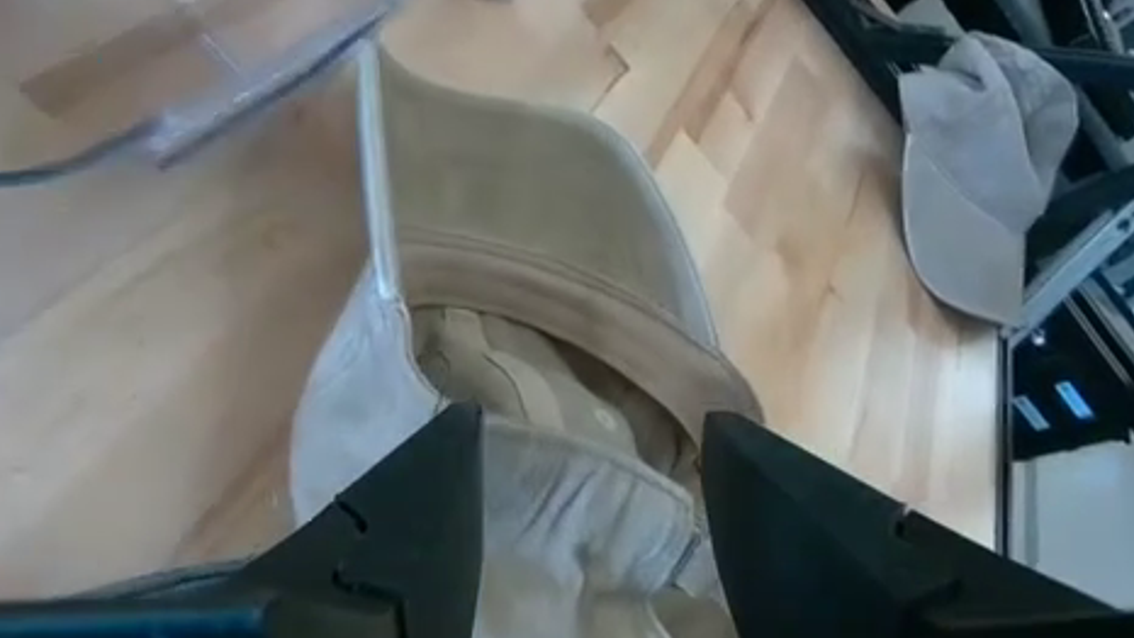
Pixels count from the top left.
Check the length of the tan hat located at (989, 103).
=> approx. 8.1 inches
